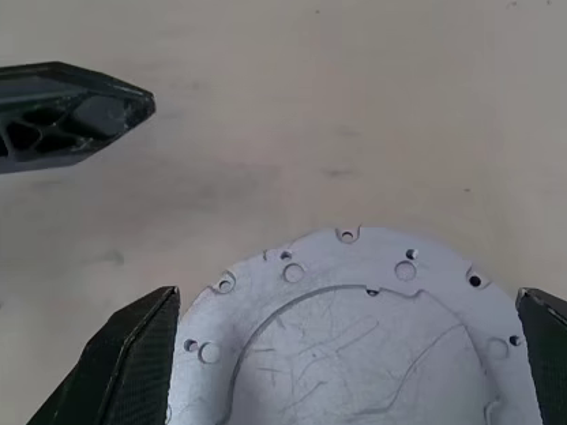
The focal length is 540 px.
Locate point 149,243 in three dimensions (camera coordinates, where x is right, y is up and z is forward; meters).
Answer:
(-0.051, -0.012, 0.204)

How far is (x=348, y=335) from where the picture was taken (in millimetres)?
128

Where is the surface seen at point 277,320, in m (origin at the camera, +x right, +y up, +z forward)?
(-0.002, -0.027, 0.132)

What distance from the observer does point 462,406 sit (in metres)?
0.12

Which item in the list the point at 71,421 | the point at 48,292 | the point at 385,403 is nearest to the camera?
the point at 71,421

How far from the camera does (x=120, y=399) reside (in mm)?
71

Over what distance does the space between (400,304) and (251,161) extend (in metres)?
0.11

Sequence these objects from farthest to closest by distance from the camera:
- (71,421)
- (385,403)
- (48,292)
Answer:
(48,292) → (385,403) → (71,421)

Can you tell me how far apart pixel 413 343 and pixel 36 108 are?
120mm

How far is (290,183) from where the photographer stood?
0.709 ft

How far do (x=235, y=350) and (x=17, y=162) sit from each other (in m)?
0.09

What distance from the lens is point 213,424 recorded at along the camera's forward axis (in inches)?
4.69

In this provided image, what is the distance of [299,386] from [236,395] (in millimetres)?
15

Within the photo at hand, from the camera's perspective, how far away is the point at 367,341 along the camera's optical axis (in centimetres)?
12.7

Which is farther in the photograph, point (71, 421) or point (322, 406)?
point (322, 406)

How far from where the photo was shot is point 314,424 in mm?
118

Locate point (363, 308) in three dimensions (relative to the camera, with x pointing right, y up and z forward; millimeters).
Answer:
(20, -24, 132)

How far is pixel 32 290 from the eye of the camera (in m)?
0.20

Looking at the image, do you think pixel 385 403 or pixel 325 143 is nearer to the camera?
pixel 385 403

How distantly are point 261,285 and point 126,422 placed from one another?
0.07 metres

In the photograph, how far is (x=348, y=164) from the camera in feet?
0.71

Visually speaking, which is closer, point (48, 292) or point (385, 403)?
point (385, 403)

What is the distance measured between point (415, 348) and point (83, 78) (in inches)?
4.62
